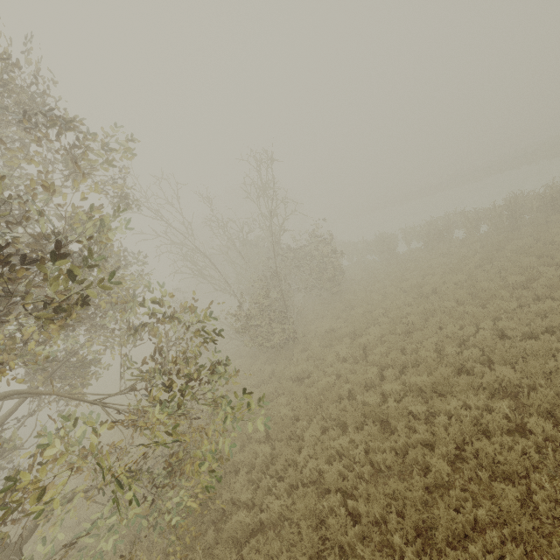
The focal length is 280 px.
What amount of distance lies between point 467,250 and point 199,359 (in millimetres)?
18475

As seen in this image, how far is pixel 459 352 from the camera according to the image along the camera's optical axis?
31.0 ft

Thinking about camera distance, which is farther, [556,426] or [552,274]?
[552,274]

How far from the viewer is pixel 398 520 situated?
554 cm

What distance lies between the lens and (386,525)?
18.8 feet

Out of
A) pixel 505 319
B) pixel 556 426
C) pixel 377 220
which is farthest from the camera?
pixel 377 220

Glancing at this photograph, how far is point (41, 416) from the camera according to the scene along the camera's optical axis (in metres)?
22.3

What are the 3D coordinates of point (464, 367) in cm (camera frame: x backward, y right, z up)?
(-877, 577, -273)

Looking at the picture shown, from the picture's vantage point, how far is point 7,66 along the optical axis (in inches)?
186

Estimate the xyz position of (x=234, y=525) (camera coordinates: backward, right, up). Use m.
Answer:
(-6.51, -1.05, -5.71)

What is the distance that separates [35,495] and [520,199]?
2538 centimetres

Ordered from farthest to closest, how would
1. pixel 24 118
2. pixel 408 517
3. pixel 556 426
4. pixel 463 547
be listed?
1. pixel 556 426
2. pixel 408 517
3. pixel 463 547
4. pixel 24 118

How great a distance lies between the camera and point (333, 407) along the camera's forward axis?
9117 mm

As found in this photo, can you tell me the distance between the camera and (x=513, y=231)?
16.8 m

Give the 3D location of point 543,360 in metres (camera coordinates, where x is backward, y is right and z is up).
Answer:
(-7.17, 6.76, -2.07)

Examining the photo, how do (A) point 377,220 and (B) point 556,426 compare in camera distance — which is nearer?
(B) point 556,426

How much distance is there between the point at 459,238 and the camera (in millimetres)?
20578

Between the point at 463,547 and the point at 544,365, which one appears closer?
the point at 463,547

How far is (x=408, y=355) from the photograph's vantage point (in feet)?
32.6

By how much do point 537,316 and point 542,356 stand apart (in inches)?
79.7
